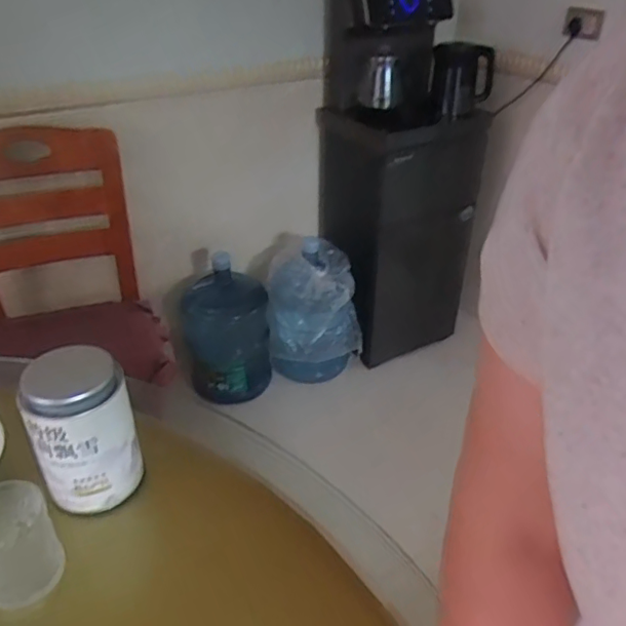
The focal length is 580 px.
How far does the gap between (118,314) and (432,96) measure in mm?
1066

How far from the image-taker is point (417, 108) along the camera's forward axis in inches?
63.59

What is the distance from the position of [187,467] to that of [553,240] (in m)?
0.559

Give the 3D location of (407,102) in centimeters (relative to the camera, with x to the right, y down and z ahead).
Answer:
(26.3, -58.4, 159.7)

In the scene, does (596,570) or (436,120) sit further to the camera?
(436,120)

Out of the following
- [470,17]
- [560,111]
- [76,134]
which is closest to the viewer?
[560,111]

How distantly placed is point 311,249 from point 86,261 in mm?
625

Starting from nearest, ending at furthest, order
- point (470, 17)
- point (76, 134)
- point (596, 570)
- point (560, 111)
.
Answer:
point (560, 111) < point (596, 570) < point (76, 134) < point (470, 17)

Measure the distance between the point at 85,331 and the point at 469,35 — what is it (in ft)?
4.422

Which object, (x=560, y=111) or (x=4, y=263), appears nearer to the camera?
(x=560, y=111)

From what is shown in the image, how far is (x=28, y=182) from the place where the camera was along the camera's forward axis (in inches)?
57.89

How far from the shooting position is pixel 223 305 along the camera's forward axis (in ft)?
5.367

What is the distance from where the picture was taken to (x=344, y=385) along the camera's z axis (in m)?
1.895

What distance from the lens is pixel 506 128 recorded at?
5.542ft

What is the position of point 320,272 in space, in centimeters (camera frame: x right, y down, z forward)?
(2.2, -11.8, 168.0)

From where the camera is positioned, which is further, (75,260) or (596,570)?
(75,260)

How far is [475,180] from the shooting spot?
1741 millimetres

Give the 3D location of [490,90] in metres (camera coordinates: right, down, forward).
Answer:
(0.505, -0.633, 1.645)

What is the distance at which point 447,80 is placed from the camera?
158.5cm

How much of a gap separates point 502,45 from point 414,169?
18.08 inches

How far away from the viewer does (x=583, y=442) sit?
252mm

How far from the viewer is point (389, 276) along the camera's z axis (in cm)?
173.1

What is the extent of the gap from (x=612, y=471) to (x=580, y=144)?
136mm
